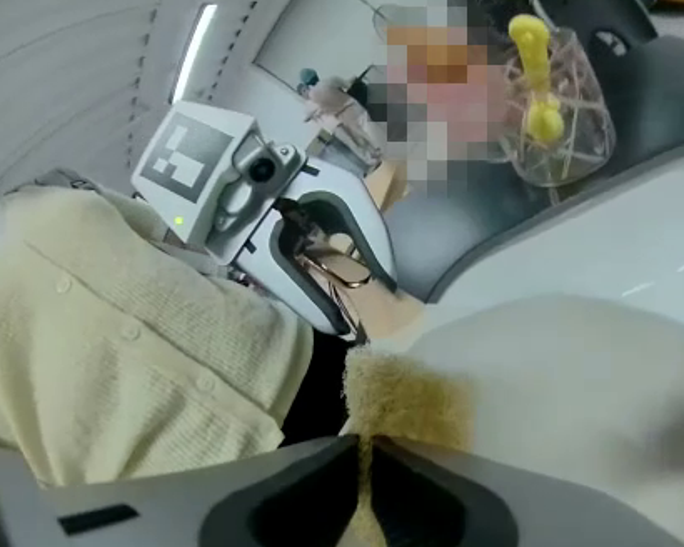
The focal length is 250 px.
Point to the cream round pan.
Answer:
(623,399)

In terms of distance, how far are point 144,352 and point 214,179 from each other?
149mm

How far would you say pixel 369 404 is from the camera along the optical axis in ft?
0.356

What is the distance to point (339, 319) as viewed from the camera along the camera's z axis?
0.168 metres

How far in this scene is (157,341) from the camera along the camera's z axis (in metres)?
0.191

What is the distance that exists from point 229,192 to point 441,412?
0.200 meters

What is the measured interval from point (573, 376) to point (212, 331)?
324 millimetres

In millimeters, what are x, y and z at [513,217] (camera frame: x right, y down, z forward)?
(138, -51, 180)

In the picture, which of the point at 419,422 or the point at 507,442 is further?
the point at 507,442

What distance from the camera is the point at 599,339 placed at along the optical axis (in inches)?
5.19

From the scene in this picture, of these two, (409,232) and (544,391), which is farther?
(409,232)

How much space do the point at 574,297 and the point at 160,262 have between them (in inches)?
15.15

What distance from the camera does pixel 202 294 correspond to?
0.825ft

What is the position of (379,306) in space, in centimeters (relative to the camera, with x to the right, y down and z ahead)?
(2.8, 2.4, 18.4)

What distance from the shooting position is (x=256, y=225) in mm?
185

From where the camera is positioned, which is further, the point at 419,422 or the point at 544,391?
the point at 544,391

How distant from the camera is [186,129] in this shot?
0.548 ft

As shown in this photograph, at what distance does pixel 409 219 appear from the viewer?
323 mm
